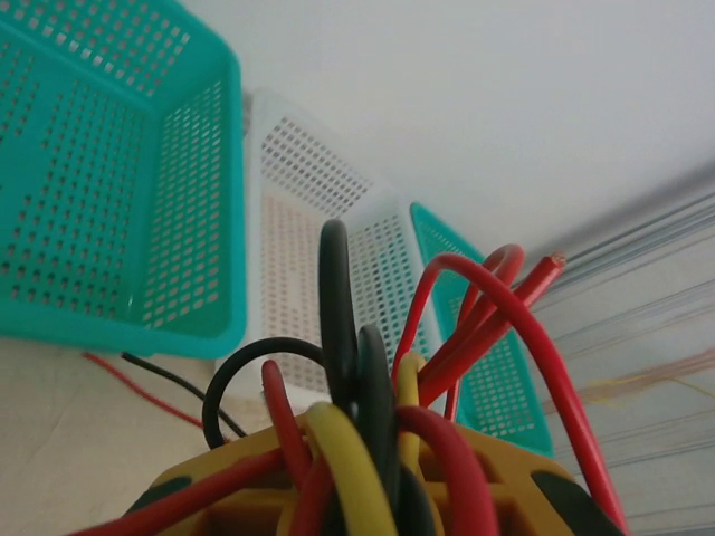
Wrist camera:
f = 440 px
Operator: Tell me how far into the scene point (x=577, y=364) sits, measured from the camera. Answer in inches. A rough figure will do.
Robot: 33 inches
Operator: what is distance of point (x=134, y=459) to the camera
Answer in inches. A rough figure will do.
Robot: 12 inches
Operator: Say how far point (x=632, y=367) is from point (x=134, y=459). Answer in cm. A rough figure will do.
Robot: 80 centimeters
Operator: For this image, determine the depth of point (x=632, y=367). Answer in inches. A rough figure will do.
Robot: 30 inches
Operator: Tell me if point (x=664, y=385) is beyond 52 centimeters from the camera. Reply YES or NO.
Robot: YES
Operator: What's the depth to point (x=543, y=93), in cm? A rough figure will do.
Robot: 63 centimeters
